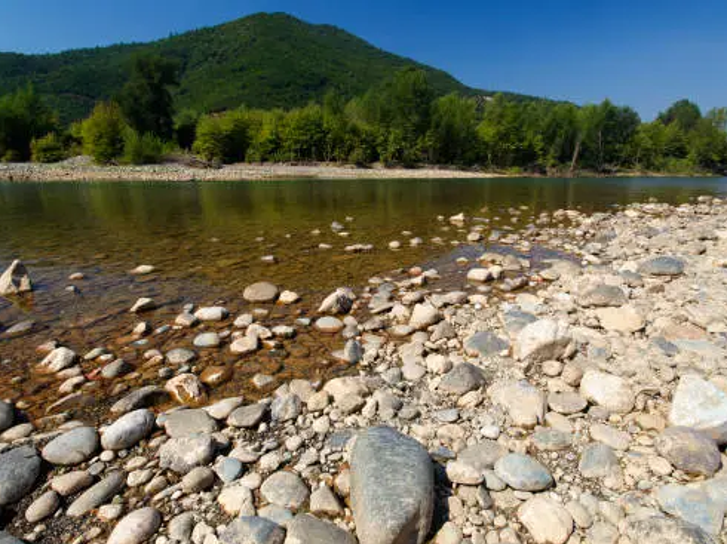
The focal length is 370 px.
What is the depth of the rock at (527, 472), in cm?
245.1
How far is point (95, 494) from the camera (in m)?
2.35
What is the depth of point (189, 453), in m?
2.62
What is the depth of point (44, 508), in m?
2.24
